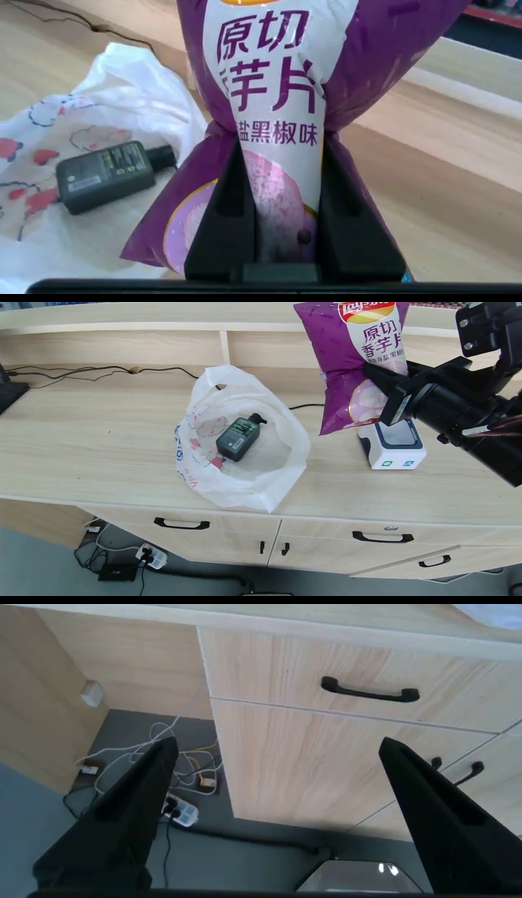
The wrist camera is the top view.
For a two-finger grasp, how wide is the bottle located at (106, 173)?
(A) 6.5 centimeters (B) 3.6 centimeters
(A) 6.5 centimeters
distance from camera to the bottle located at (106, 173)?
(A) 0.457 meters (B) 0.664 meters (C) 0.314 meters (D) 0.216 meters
(C) 0.314 meters
